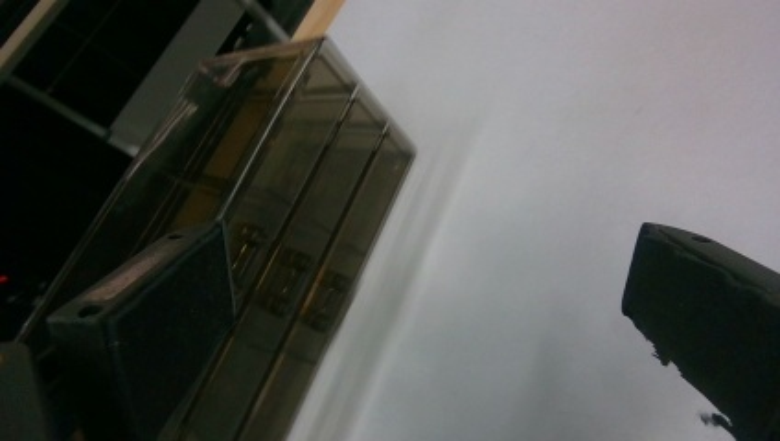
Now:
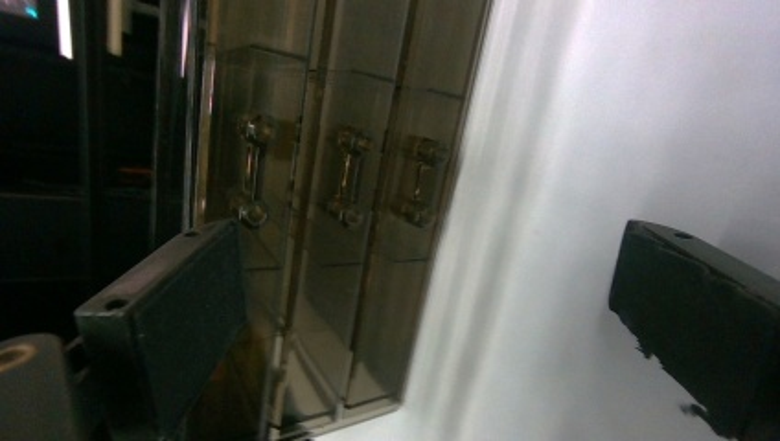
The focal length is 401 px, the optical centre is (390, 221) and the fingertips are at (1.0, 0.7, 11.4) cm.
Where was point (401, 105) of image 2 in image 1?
[331, 249]
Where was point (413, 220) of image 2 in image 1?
[318, 327]
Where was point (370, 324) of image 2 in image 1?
[259, 411]
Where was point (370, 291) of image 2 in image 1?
[269, 381]
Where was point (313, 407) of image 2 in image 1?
out of view
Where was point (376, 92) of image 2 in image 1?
[319, 236]
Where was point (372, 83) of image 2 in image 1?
[319, 231]
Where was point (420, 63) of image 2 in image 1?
[346, 227]
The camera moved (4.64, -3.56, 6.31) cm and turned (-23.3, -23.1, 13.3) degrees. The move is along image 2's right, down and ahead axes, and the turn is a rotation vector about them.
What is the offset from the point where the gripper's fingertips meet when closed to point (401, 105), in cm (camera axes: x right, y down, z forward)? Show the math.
Match in image 1: (331, 249)
Lens distortion: small
Without the rotation = (331, 249) rotated by (23.3, 23.1, -13.3) degrees = (486, 72)
Parallax in x = 486 − 401 = 85 px
Pixels from centre = 486 − 390 = 96 px
Depth = (focal length × move right − pixels from centre × move ahead) / parallax = (401 × 4.64 − 96 × 6.31) / 85 = (1860.64 − 605.76) / 85 = 1254.88 / 85 = 14.8 cm
Right of the camera = (x − centre x) × depth / focal length = (401 − 390) × 14.8 / 401 = 0.4 cm
Down from the camera = (y − centre y) × depth / focal length = (105 − 221) × 14.8 / 401 = -4.3 cm
From the fingertips = (right, down, depth) − fingertips = (0.4, -4.3, 14.8) − (1.0, 0.7, 11.4) = (-0.6, -5.0, 3.4) cm
Between the fingers? no
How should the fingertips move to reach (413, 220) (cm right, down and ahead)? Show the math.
Match in image 1: (318, 327)
Lens distortion: small
Without the rotation = (318, 327) rotated by (23.3, 23.1, -13.3) degrees = (490, 155)
Parallax in x = 490 − 413 = 77 px
Pixels from centre = 490 − 390 = 100 px
Depth = (focal length × move right − pixels from centre × move ahead) / parallax = (401 × 4.64 − 100 × 6.31) / 77 = (1860.64 − 631) / 77 = 1229.64 / 77 = 16.0 cm
Right of the camera = (x − centre x) × depth / focal length = (413 − 390) × 16.0 / 401 = 0.9 cm
Down from the camera = (y − centre y) × depth / focal length = (220 − 221) × 16.0 / 401 = 0.0 cm
From the fingertips = (right, down, depth) − fingertips = (0.9, 0.0, 16.0) − (1.0, 0.7, 11.4) = (-0.1, -0.7, 4.6) cm
Between the fingers? no
